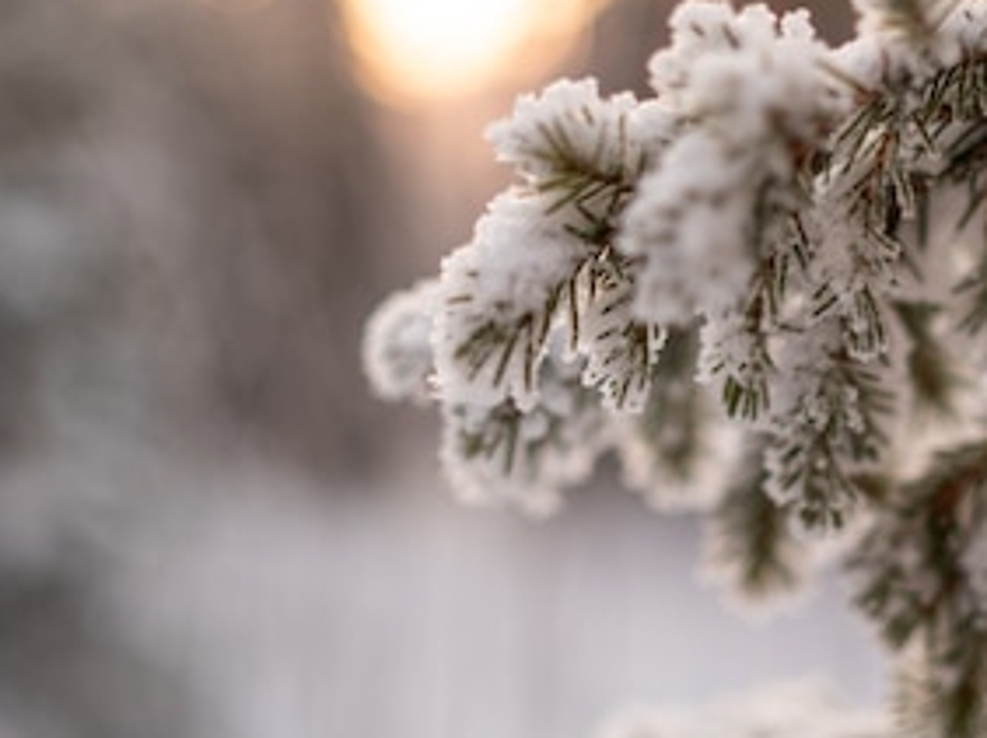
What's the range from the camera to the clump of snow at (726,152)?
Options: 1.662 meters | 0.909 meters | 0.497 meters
0.497 meters

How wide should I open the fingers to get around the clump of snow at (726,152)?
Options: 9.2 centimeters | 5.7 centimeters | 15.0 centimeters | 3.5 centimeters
3.5 centimeters

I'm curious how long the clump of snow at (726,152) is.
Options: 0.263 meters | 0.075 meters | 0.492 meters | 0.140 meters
0.075 meters

